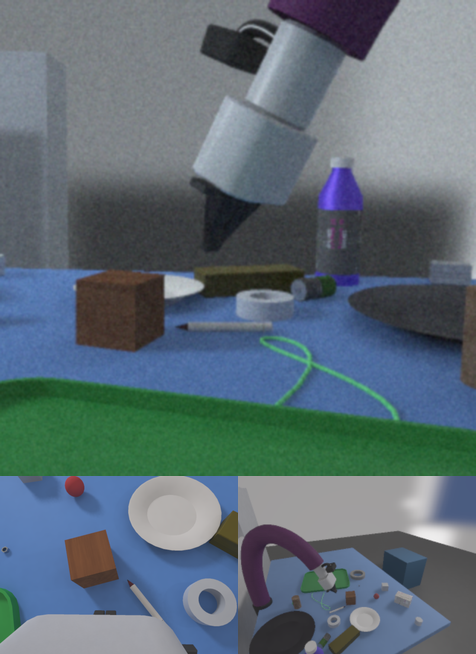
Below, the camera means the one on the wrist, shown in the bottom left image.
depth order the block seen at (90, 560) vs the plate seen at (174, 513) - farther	The plate
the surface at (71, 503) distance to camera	282mm
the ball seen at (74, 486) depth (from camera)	258mm
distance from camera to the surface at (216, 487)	273mm
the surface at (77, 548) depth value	192mm
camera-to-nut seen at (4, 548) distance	258mm
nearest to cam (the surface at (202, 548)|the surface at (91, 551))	The surface at (91, 551)
